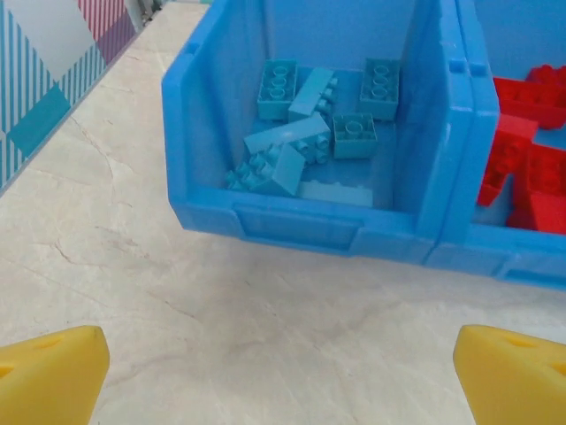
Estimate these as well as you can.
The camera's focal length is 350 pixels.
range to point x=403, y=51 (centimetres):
32.1
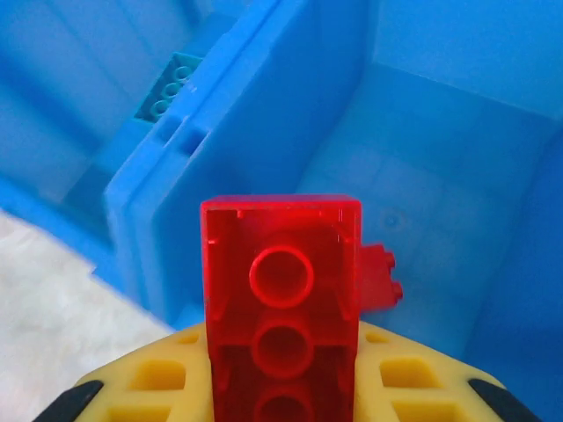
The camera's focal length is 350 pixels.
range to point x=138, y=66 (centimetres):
26.2
